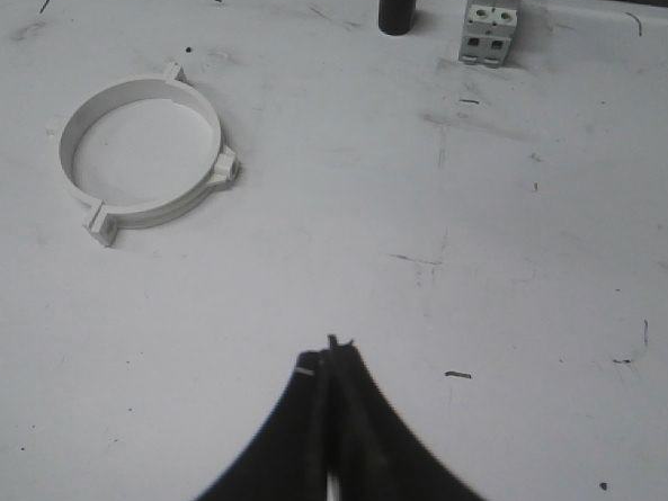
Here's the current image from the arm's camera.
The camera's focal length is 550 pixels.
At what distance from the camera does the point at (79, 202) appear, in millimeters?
Approximately 394 millimeters.
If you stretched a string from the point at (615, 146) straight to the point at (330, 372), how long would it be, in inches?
Around 15.2 inches.
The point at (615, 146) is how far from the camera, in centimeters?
Maybe 41.3 centimeters.
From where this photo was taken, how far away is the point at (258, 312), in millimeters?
I'd estimate 356 millimeters.
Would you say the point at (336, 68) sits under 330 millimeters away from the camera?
no
